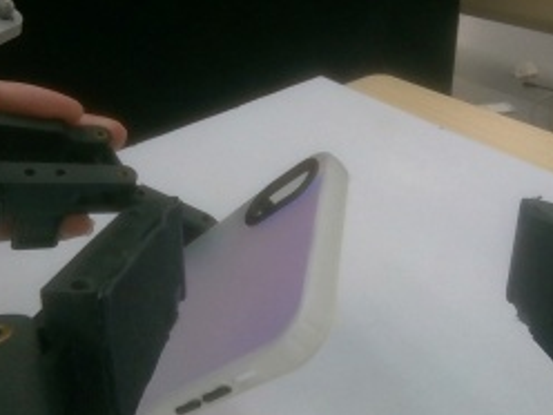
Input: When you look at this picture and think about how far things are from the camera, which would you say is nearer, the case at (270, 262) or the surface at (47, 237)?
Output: case at (270, 262)
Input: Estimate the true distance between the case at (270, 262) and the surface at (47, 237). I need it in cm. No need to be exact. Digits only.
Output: 11
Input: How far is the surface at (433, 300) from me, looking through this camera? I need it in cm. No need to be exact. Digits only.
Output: 29
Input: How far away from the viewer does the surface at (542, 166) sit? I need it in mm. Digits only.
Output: 424
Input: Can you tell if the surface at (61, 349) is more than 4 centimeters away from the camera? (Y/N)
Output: Y.
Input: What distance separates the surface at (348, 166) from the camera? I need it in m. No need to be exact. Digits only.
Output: 0.43
